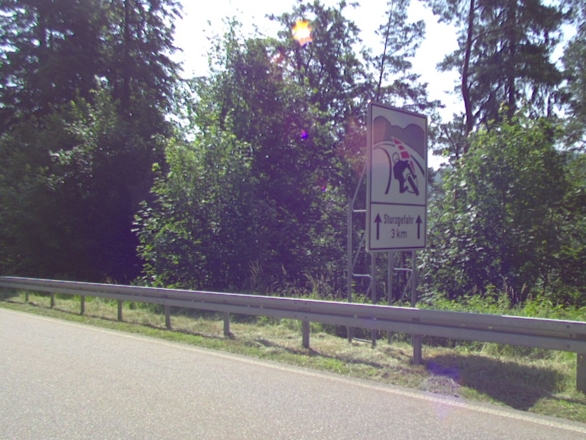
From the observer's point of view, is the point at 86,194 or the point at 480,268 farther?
the point at 86,194

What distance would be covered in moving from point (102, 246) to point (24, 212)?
393 cm

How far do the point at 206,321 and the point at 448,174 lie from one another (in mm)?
40120

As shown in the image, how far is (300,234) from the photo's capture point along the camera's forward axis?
19359 mm

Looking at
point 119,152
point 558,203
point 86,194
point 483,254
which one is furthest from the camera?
point 86,194

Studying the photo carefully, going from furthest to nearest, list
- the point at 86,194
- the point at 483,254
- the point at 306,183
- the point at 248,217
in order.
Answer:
1. the point at 86,194
2. the point at 306,183
3. the point at 248,217
4. the point at 483,254

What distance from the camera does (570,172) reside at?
14424 mm

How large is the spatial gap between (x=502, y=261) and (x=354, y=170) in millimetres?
28034

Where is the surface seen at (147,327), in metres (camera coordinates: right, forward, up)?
(-2.83, 10.80, -2.06)

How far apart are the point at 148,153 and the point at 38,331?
16.4 meters

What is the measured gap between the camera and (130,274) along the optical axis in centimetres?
2883

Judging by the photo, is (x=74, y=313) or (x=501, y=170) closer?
(x=74, y=313)

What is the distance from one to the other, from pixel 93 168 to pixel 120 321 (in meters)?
14.2

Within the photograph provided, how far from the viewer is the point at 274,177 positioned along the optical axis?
20.8 meters

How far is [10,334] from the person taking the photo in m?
10.5

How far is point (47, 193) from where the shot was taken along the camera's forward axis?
951 inches

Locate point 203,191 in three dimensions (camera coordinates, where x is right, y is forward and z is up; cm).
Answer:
(-250, 1572, 78)

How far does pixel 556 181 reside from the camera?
13280 millimetres

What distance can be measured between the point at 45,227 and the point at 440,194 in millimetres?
34592

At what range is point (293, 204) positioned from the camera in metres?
22.1

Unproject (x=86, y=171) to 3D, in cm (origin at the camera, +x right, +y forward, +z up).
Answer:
(-896, 2455, 203)

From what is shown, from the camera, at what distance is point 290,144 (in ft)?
69.2
